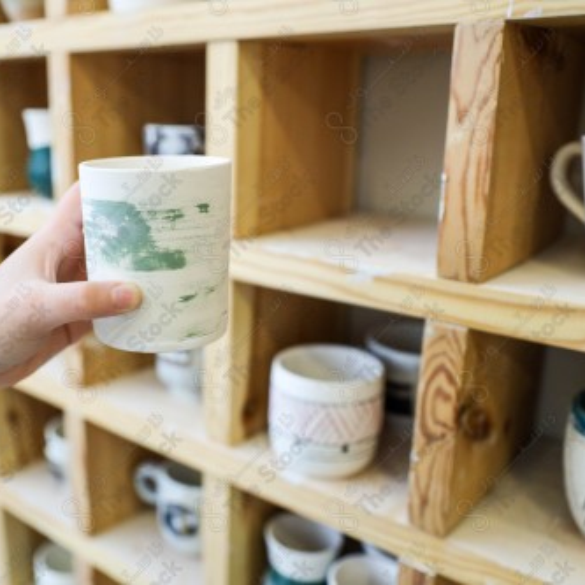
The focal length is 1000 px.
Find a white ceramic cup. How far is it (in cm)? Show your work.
Position in the image: (160, 246)
Edge pixels: (148, 157), (174, 350)
Apparent size = √((174 - 148)² + (350 - 157)²) = 195 px
Actual size ≈ 10.0 cm
Distance from the camera = focal length × actual size / apparent size = 1000 × 10.0 / 195 = 51.3 cm
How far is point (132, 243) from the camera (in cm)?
51.0
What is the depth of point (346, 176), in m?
0.744
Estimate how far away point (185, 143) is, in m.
0.685
